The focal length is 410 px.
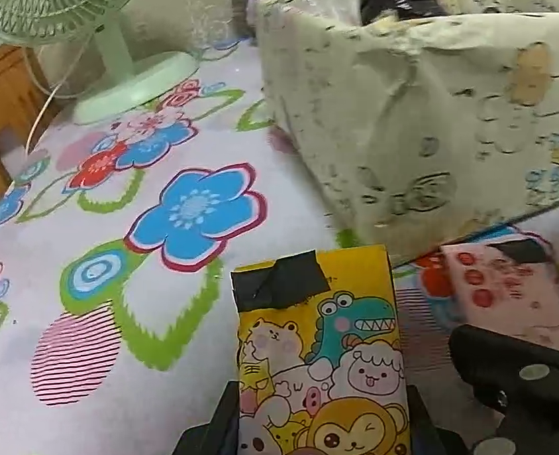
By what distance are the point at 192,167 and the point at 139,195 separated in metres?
0.040

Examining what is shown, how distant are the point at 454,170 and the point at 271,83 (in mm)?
130

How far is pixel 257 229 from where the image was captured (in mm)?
205

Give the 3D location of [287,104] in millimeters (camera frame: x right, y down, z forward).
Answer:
(3, -66, 213)

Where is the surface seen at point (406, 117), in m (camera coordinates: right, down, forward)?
(0.040, -0.036, 0.123)

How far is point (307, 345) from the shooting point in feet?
0.348

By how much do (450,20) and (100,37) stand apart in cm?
44.7

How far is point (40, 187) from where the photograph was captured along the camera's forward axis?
33.4cm

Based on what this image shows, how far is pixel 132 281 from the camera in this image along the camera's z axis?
7.80 inches

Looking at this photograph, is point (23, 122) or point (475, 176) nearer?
point (475, 176)

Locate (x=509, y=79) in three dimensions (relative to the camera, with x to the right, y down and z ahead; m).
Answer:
(0.078, -0.055, 0.120)

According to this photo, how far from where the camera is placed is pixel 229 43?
1.833 ft

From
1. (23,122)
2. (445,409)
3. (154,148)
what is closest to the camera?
(445,409)

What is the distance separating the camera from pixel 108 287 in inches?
7.83

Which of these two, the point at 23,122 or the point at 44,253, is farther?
the point at 23,122

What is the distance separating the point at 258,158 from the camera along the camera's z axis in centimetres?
26.2

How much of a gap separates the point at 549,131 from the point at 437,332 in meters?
0.096

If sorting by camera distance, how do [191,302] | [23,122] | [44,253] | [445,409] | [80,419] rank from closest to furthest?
[445,409] < [80,419] < [191,302] < [44,253] < [23,122]

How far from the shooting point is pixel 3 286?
0.229m

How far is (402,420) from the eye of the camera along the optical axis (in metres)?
0.087

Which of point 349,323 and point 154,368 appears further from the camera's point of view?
point 154,368

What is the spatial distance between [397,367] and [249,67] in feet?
1.324

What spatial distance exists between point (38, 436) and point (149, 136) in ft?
0.864
